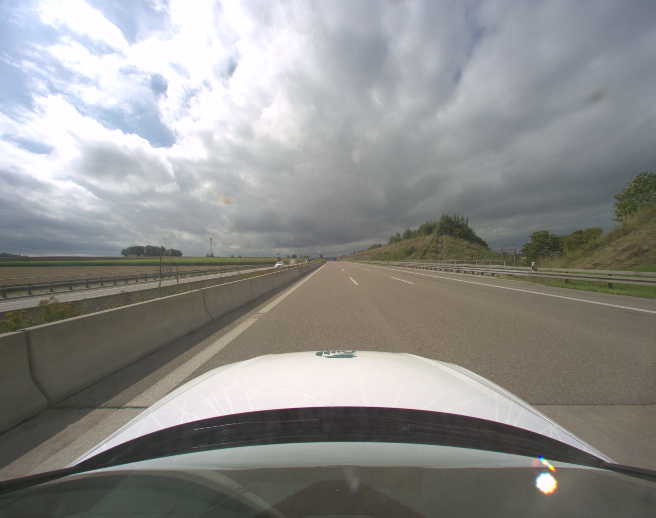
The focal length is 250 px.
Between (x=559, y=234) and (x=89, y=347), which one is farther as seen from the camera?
(x=559, y=234)

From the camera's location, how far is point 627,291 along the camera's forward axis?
9868mm

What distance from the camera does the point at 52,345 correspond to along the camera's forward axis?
2.81 metres

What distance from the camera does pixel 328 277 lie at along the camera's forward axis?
21.1 meters

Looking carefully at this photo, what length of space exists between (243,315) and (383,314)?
387cm

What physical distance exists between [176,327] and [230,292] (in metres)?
2.84

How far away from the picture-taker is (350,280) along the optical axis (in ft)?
58.7

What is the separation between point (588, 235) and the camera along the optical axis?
21.8 m

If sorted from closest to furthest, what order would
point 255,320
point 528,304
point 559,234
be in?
point 255,320 → point 528,304 → point 559,234

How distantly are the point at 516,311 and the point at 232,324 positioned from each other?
7716mm

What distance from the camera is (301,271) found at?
25338mm

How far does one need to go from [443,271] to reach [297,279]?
16.3 m

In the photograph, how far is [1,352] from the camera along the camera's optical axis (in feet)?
7.83

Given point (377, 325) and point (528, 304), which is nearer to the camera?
point (377, 325)

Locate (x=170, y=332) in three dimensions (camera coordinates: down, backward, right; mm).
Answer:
(1403, -4657, -3083)

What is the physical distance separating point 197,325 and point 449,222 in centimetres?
7000

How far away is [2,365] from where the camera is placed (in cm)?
239

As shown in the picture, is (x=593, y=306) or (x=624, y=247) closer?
(x=593, y=306)

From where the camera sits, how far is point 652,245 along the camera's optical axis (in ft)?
46.6

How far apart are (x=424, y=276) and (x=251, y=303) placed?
16.9 m

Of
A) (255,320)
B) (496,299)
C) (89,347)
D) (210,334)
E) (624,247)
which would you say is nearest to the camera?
(89,347)

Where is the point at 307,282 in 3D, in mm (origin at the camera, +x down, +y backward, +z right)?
(1658, -16612, -1720)

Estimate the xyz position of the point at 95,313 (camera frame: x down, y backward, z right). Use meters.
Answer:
(0.89, -3.94, -3.80)
